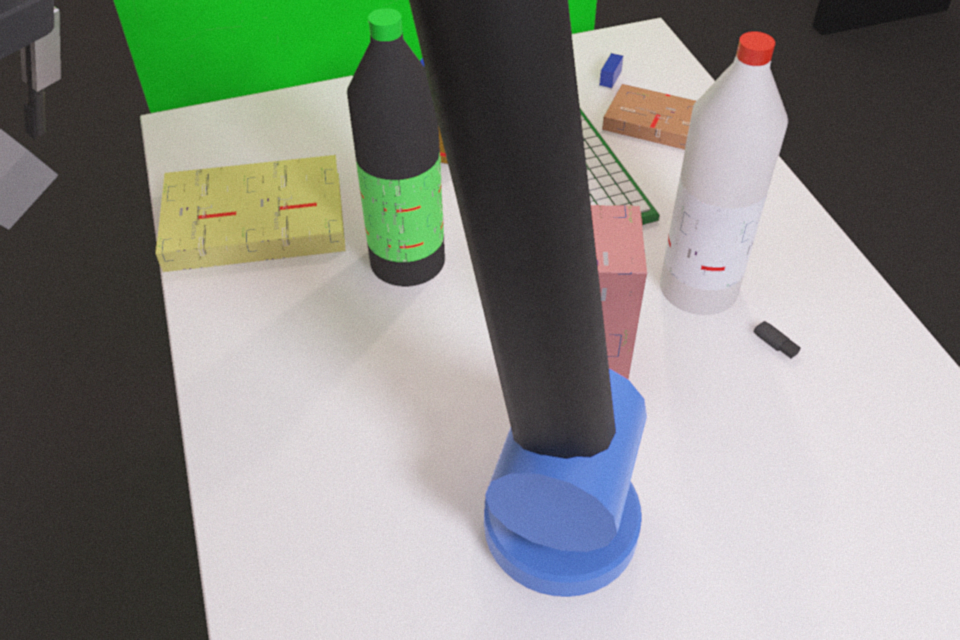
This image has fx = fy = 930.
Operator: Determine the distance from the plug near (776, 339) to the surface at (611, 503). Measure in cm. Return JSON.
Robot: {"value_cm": 37.1}
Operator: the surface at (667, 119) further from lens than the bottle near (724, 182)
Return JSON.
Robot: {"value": true}
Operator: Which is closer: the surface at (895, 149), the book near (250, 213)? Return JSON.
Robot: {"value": "book near (250, 213)"}
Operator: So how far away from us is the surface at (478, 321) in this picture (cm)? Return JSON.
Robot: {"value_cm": 102.2}
